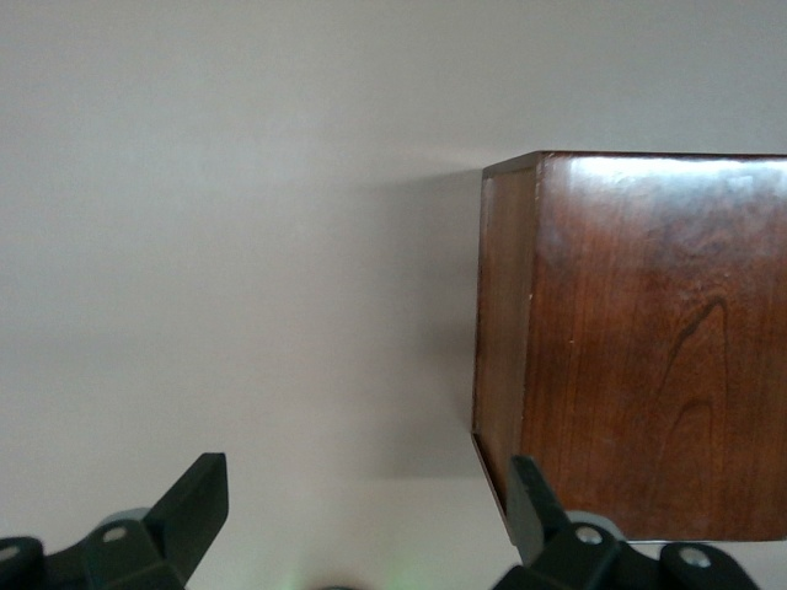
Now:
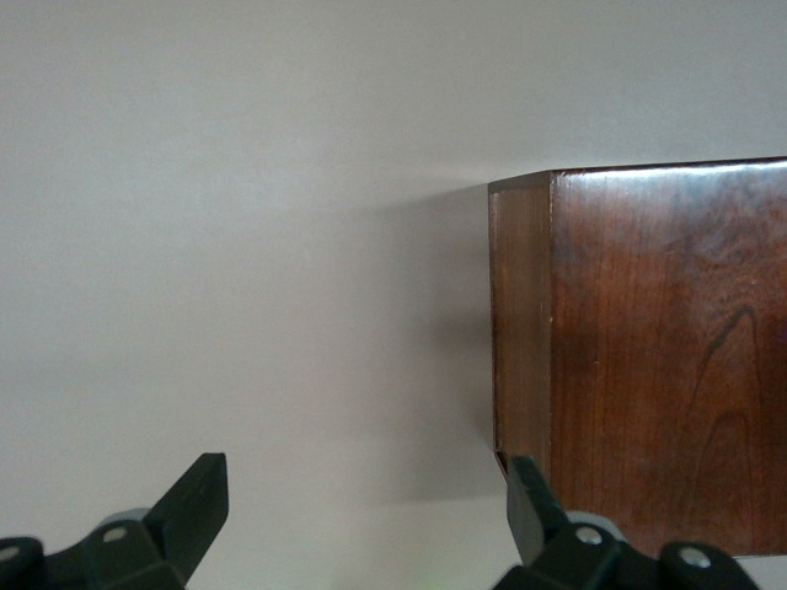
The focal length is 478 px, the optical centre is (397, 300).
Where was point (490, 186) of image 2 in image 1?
[484, 171]
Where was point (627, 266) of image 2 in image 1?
[607, 250]
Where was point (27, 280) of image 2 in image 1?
[23, 233]
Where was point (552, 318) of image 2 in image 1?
[532, 296]
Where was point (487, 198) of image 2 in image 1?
[481, 183]
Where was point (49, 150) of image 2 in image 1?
[52, 105]
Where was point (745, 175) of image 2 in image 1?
[726, 169]
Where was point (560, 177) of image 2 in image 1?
[547, 158]
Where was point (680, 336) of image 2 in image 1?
[654, 322]
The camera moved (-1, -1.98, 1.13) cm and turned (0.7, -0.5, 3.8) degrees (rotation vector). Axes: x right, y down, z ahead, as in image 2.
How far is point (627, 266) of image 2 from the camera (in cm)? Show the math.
Match in image 1: (607, 250)
Lens distortion: small
Corrected for the turn = (607, 250) rotated by (-0.7, 0.5, -3.8) degrees = (608, 242)
Disparity in y = 242 - 266 = -24 px
Pixels from centre = 242 - 300 = -58 px
Depth = (focal length × move down - pixels from centre × move ahead) / disparity = (478 × (-1.98) - (-58) × 1.13) / (-24) = (-946.44 - (-65.54)) / (-24) = -880.9 / (-24) = 36.7 cm
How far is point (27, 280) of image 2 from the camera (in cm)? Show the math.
Match in image 1: (23, 233)
Lens distortion: small
Corrected for the turn = (23, 233) rotated by (-0.7, 0.5, -3.8) degrees = (27, 264)
Disparity in y = 264 - 280 = -16 px
Pixels from centre = 264 - 300 = -36 px
Depth = (focal length × move down - pixels from centre × move ahead) / disparity = (478 × (-1.98) - (-36) × 1.13) / (-16) = (-946.44 - (-40.68)) / (-16) = -905.76 / (-16) = 56.6 cm
